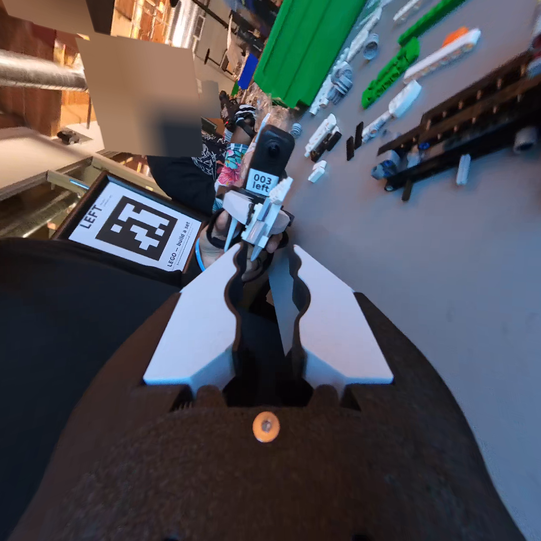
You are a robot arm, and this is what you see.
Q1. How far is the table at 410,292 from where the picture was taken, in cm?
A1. I'd say 13.7cm.

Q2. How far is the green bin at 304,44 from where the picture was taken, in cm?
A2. I'd say 36.0cm.

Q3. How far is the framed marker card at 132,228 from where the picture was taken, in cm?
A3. I'd say 60.5cm.

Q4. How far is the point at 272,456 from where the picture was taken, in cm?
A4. I'd say 4.5cm.

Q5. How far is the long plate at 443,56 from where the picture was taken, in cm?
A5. I'd say 16.5cm.

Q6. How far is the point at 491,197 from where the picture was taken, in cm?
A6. I'd say 11.6cm.

